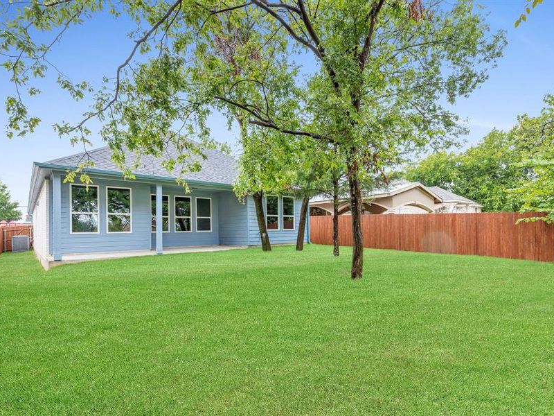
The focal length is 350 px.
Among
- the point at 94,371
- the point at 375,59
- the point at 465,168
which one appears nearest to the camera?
the point at 94,371

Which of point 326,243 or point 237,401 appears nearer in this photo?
point 237,401

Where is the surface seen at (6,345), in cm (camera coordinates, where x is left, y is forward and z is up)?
(253, 328, -129)

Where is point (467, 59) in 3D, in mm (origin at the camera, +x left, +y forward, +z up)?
(-5541, 10020, 4328)

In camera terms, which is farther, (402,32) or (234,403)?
(402,32)

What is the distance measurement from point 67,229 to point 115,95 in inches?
247

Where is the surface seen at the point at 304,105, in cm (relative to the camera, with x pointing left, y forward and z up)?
(-53, 662, 195)

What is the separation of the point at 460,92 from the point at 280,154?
7.02 metres

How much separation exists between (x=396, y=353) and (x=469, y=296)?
9.05ft

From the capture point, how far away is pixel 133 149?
608cm

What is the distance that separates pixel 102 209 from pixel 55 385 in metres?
9.48

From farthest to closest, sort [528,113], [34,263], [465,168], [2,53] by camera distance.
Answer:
1. [465,168]
2. [528,113]
3. [34,263]
4. [2,53]

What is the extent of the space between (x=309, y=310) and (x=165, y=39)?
16.2 ft

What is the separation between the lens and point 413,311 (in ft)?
13.9

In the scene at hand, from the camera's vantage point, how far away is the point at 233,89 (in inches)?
251

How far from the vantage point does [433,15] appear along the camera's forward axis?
8.97 meters

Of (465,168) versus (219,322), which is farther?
(465,168)

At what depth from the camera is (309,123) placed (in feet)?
21.7

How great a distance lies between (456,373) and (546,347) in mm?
1147

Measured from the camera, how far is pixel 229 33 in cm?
1004

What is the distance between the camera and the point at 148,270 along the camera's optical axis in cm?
786

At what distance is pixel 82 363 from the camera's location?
9.28 feet

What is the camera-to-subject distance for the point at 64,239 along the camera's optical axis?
1034cm
